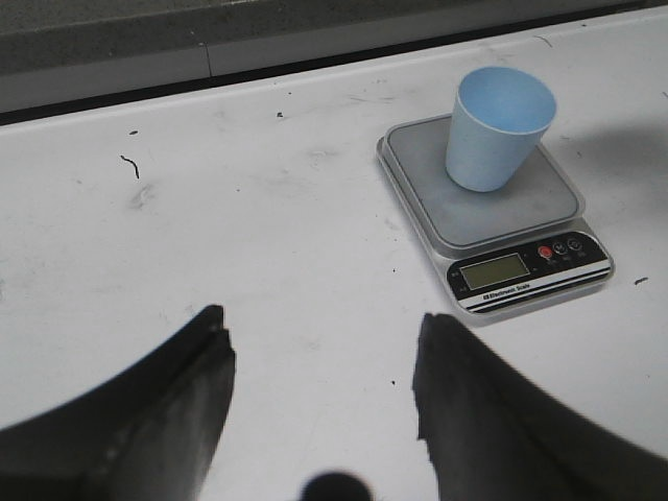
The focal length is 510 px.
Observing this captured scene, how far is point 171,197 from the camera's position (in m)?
0.467

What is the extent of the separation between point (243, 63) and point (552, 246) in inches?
14.26

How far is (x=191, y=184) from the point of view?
478 millimetres

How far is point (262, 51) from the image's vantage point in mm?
549

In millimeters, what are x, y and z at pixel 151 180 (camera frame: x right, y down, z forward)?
(-170, -44, 478)

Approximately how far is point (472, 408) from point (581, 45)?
666 millimetres

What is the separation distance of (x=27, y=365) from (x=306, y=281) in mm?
212

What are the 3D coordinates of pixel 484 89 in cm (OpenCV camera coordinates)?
(12.2, -11.2, 41.8)

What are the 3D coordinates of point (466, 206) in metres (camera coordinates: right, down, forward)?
(0.111, -0.018, 0.432)

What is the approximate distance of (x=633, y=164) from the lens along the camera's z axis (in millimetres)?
523

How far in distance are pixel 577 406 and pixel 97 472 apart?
1.283 feet

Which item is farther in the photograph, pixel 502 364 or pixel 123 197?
pixel 123 197

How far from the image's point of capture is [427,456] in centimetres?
34.8

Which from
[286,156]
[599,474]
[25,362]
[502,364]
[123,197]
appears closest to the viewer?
[599,474]

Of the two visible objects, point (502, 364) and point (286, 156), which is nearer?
point (502, 364)

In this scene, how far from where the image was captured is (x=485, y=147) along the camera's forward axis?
1.271 ft

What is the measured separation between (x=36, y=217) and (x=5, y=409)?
166mm

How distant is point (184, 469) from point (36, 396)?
336 millimetres

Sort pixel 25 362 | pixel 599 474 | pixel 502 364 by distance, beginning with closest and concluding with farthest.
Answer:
pixel 599 474 < pixel 502 364 < pixel 25 362

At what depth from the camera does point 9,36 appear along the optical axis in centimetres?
44.0

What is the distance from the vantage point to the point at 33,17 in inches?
17.82

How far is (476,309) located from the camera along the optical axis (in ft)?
1.300

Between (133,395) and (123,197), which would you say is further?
(123,197)
